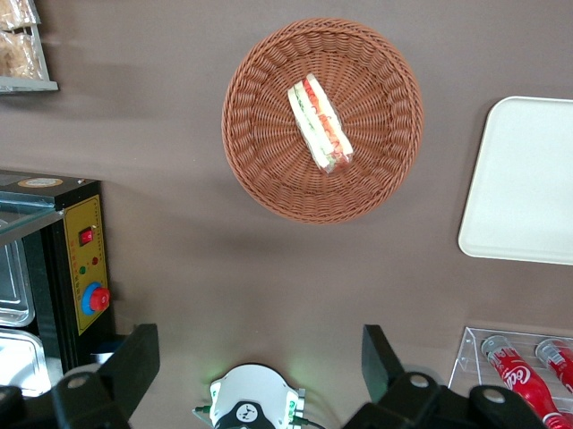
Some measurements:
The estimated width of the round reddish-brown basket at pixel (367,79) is 29 cm.
